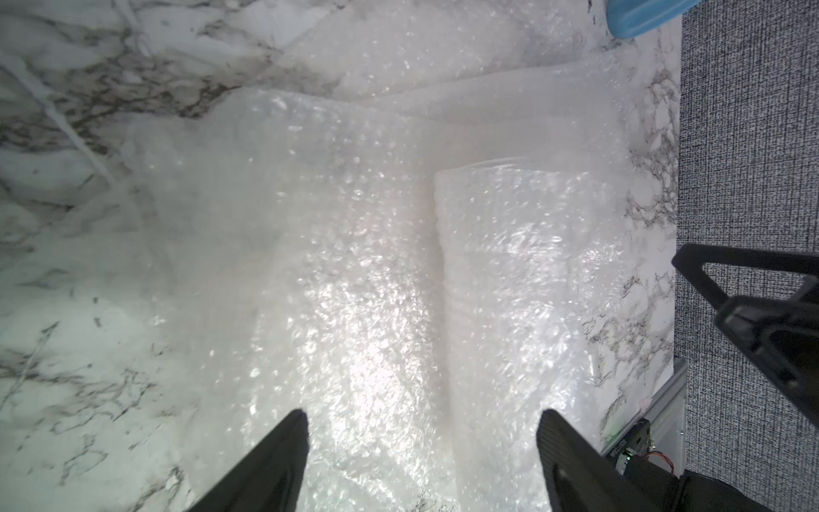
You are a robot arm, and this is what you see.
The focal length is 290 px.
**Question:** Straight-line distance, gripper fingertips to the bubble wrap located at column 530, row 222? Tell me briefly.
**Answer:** I'd put it at 12.0 centimetres.

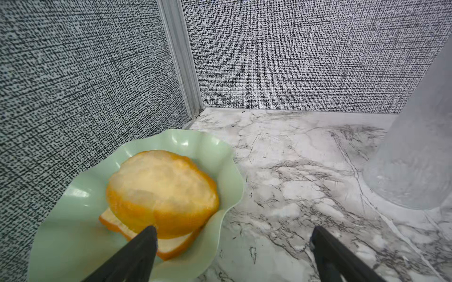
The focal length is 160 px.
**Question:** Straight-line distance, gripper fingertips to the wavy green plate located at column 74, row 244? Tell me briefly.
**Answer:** I'd put it at 18.4 centimetres.

